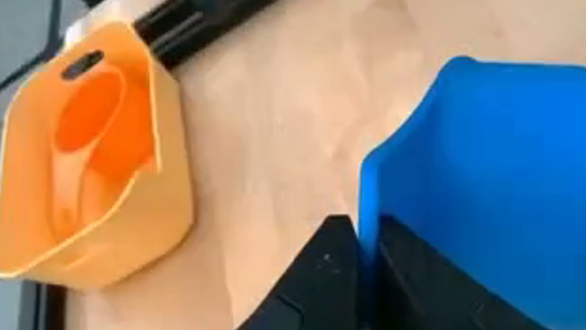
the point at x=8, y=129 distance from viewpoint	50.6 centimeters
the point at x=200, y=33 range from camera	54.4 centimeters
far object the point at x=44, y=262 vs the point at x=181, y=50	the point at x=181, y=50
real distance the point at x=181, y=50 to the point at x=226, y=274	22.8 centimeters
